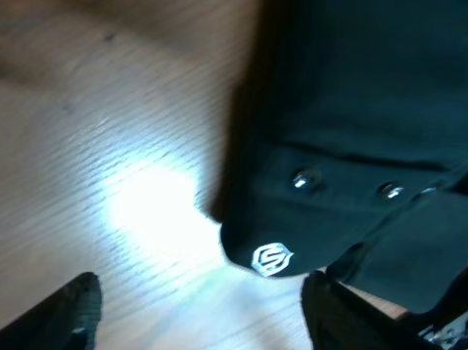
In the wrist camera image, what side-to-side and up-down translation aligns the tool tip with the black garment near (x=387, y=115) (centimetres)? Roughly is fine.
right 9 centimetres and up 3 centimetres
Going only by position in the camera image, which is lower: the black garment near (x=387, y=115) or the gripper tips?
the gripper tips
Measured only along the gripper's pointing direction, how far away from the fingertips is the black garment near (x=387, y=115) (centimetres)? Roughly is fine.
roughly 8 centimetres
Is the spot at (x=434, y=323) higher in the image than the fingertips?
no
